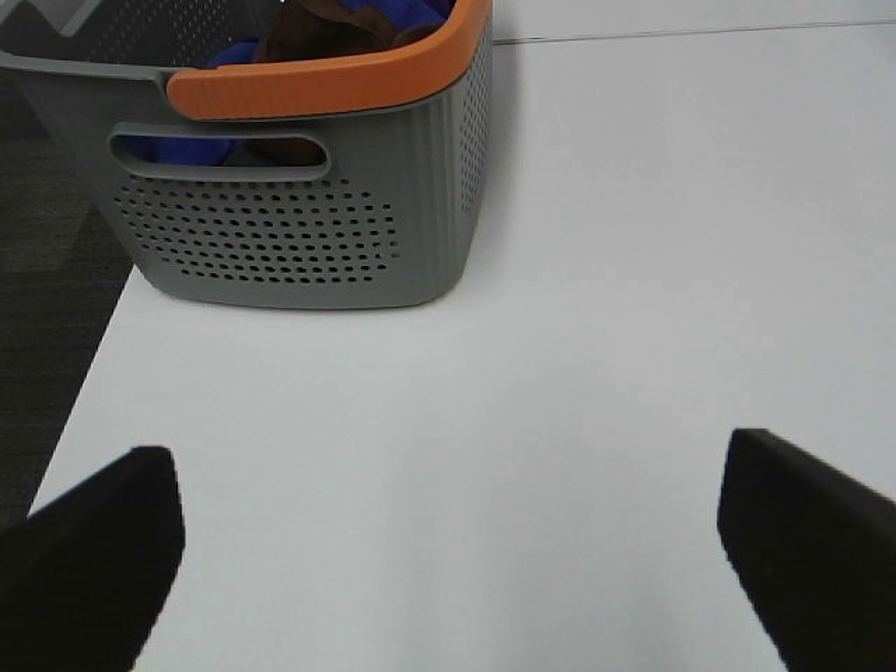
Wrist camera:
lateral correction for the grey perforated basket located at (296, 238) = left
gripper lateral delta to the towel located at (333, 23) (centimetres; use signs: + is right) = -7
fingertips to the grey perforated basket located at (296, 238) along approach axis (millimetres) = 308
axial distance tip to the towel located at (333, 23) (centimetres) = 43
